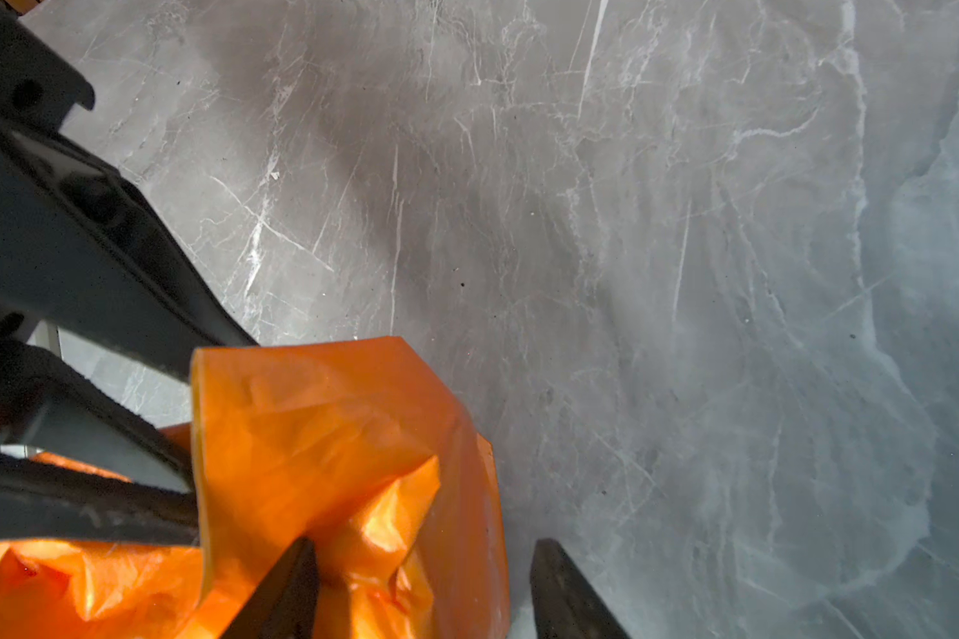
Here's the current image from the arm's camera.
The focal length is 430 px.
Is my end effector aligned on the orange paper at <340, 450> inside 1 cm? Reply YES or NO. NO
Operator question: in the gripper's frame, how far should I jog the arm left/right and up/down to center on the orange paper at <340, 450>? left by 0.019 m / up by 0.021 m
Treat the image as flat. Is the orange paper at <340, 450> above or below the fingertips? above
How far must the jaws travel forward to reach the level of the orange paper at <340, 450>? 0.010 m
